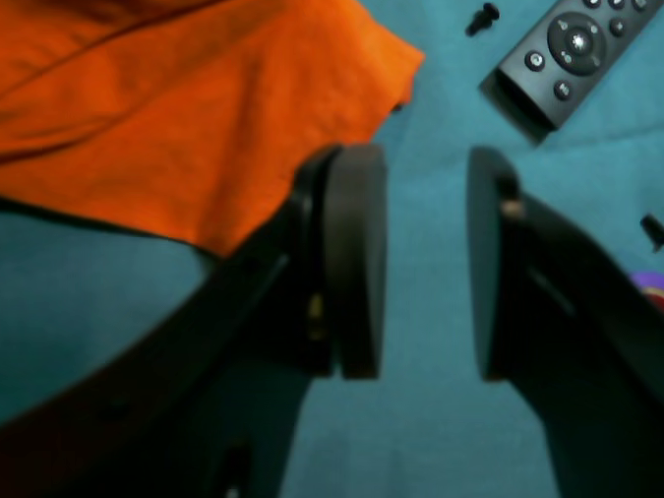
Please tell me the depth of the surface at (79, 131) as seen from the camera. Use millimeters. 203 millimeters.
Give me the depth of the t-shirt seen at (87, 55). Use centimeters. 20.5 centimeters.
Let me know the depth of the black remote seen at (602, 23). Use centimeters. 22.9 centimeters.
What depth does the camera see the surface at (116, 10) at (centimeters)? 20.5 centimeters.
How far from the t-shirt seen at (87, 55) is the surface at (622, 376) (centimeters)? 20.7 centimeters.
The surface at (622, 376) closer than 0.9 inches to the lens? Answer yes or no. No.
